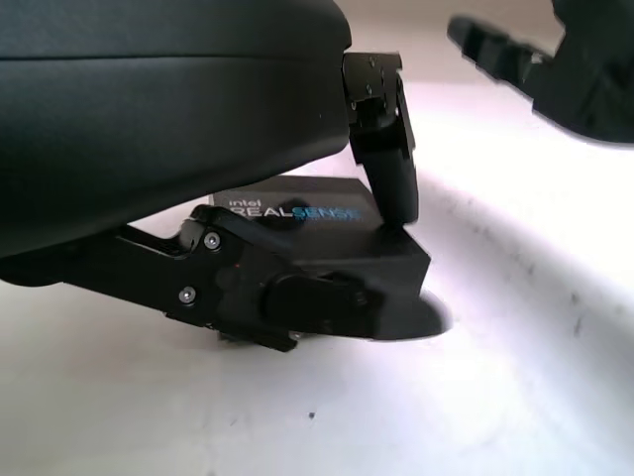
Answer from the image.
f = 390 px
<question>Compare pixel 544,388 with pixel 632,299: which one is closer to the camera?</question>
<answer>Pixel 544,388</answer>
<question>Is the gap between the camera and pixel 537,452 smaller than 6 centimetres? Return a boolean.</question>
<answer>False</answer>
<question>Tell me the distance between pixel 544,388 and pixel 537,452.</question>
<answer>3.1 centimetres</answer>
